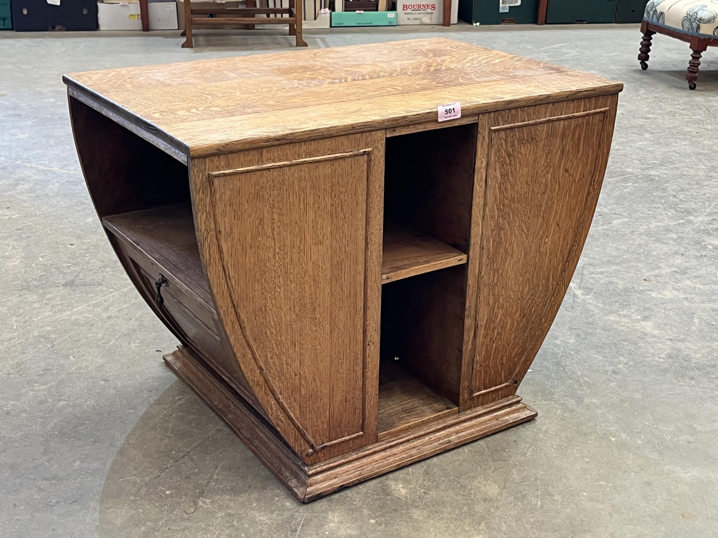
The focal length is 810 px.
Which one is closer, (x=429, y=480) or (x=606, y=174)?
(x=429, y=480)

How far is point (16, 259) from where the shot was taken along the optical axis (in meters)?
2.91

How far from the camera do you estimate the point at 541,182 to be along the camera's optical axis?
5.97 ft

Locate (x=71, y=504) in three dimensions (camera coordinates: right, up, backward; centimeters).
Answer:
(-63, -52, -177)

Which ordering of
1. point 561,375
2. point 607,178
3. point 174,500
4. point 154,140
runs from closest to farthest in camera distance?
point 154,140
point 174,500
point 561,375
point 607,178

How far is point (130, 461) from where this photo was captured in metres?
1.91

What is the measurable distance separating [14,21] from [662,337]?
6219 mm

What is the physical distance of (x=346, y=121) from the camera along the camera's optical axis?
1.52 meters

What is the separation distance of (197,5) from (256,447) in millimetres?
5493

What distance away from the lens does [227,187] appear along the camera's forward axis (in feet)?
4.67

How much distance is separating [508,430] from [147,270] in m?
0.98

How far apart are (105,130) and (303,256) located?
70 cm

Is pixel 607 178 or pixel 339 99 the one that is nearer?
pixel 339 99

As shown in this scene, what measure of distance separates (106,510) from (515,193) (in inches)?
44.7

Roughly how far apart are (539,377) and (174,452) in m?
1.03

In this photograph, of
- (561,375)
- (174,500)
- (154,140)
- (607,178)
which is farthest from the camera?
(607,178)

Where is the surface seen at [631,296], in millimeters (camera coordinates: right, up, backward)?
(921, -94, -2723)

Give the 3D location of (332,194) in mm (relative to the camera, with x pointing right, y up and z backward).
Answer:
(-51, 144, -1554)

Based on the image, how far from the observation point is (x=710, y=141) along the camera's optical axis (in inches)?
172

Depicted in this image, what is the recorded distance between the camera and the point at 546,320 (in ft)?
6.62

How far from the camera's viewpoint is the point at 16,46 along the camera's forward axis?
20.7 ft

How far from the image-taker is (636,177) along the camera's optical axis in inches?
151
